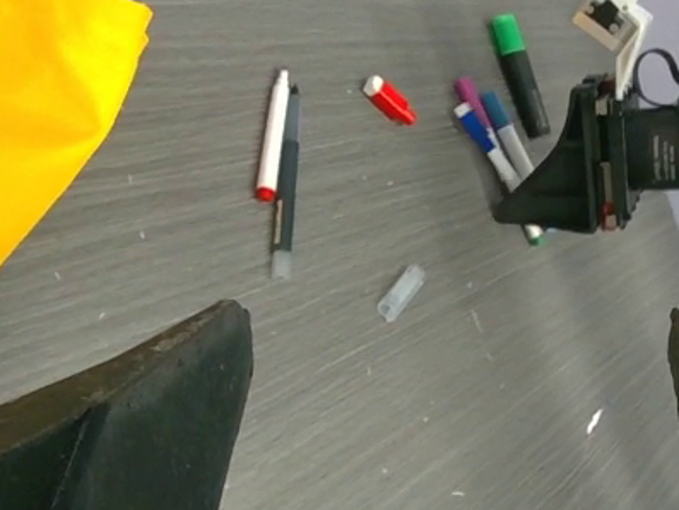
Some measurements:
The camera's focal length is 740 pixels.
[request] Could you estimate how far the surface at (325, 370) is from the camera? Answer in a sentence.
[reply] The camera is 412 millimetres from the surface at (325, 370).
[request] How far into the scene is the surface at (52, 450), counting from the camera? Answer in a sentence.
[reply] It's roughly 86 millimetres from the lens.
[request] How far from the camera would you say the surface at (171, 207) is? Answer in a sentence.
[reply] Its depth is about 377 millimetres.
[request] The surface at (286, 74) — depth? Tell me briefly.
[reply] About 435 millimetres.
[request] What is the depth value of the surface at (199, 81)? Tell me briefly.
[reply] Looks like 405 millimetres.
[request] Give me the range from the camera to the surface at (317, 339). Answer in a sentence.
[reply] It's 413 millimetres away.
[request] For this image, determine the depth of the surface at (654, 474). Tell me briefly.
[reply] Estimated at 602 millimetres.
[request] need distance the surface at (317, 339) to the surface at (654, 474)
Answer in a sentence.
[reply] I'd say 365 millimetres.
